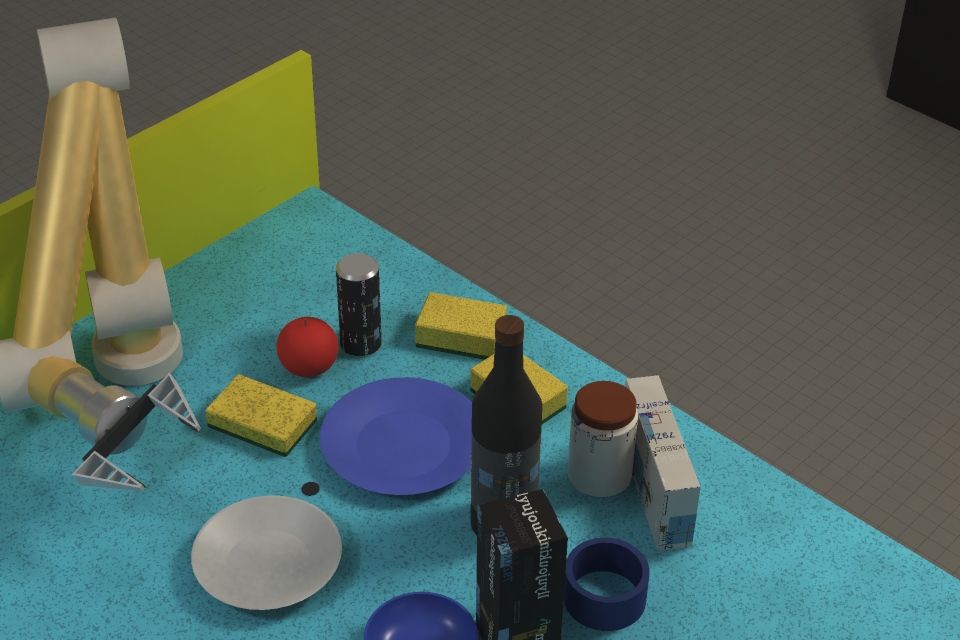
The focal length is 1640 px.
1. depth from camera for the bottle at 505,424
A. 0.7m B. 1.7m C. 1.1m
B
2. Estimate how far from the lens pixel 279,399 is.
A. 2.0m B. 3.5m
A
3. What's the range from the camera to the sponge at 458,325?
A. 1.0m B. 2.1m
B
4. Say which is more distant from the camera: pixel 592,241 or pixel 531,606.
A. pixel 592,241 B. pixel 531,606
A
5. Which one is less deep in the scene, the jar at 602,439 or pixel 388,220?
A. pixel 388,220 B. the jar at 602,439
B
